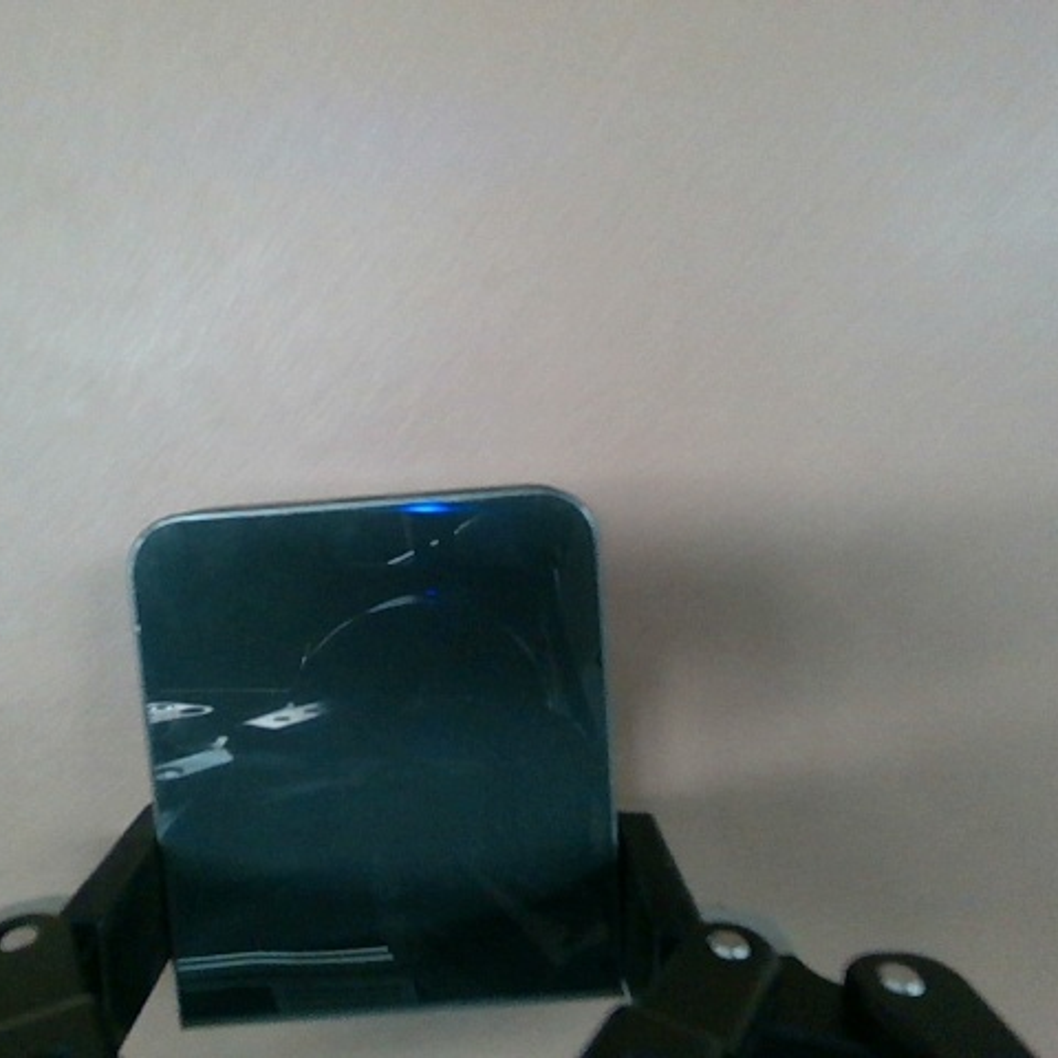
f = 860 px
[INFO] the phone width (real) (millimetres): 72
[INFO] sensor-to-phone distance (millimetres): 135
